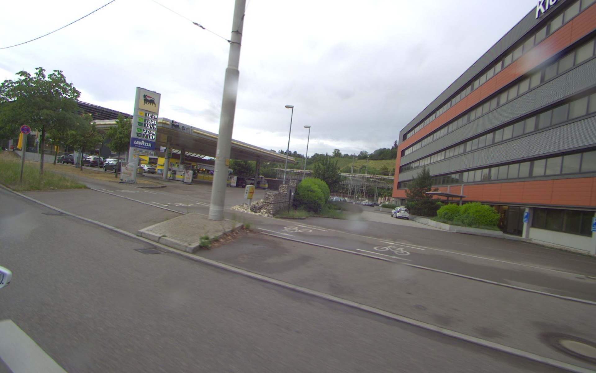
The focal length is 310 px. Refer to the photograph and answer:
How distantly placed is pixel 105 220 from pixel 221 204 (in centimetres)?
344

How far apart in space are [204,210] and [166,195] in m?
5.65

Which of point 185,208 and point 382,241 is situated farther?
point 185,208

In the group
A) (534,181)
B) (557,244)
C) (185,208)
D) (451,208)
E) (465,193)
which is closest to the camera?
(185,208)

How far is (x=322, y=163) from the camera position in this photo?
55.4 metres

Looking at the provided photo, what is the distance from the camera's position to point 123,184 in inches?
866

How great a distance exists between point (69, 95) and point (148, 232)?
50.0ft

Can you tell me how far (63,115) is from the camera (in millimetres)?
15391

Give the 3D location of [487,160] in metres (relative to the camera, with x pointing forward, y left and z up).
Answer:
(34.28, -21.02, 3.73)

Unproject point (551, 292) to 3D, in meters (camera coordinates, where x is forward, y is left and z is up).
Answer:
(6.42, -5.28, -1.97)

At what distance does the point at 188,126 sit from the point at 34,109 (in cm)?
1758

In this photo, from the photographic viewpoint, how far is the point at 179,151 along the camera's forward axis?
5759 centimetres

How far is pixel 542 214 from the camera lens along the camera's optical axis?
26018 millimetres

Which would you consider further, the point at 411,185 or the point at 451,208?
the point at 411,185

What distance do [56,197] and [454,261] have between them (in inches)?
598

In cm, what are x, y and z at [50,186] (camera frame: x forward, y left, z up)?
(1430, 1163, 37)

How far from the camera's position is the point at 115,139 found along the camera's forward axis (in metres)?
26.4

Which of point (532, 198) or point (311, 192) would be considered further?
point (532, 198)

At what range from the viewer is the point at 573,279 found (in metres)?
7.88

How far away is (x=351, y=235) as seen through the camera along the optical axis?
37.9ft

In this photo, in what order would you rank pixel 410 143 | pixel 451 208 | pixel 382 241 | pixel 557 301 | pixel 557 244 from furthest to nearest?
pixel 410 143 > pixel 451 208 > pixel 557 244 > pixel 382 241 > pixel 557 301

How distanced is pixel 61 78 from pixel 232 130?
12.5 meters

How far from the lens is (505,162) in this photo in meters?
30.5
